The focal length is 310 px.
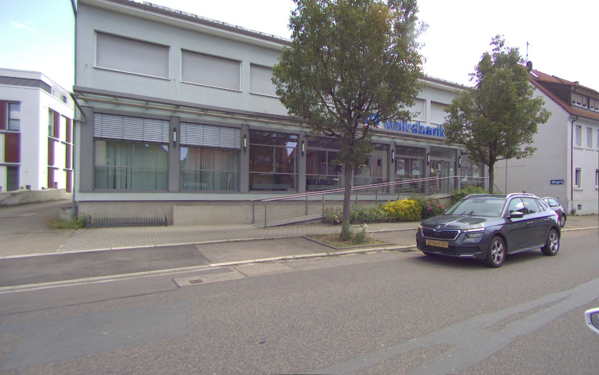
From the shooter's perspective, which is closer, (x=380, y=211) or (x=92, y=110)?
(x=92, y=110)

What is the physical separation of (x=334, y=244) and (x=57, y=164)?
37857 mm

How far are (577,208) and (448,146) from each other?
11.2 m

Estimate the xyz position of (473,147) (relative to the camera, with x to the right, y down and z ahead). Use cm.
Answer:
(750, -179, 1343)

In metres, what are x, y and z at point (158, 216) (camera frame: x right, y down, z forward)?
(-5.72, 1.01, 12.28)

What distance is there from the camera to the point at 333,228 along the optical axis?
11.4 metres

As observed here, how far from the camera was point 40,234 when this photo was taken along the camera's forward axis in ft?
29.2

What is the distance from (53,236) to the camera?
344 inches

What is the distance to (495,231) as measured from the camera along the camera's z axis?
672cm

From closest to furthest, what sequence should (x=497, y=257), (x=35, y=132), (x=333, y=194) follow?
(x=497, y=257) → (x=333, y=194) → (x=35, y=132)

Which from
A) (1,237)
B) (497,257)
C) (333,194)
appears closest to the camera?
(497,257)

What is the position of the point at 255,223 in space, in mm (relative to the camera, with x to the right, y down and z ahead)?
(-1849, 1311, 12360)

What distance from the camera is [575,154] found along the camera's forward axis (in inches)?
876

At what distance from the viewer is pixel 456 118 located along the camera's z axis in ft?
44.4

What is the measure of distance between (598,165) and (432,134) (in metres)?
17.8

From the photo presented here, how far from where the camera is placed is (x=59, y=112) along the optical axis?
34190 mm

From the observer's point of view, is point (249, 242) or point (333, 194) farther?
point (333, 194)

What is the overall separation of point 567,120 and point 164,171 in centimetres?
2613

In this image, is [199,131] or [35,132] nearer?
[199,131]

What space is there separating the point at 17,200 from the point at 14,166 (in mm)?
22013

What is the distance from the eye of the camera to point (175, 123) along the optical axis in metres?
12.5

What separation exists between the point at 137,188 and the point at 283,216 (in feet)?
19.8

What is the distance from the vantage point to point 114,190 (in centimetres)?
1151
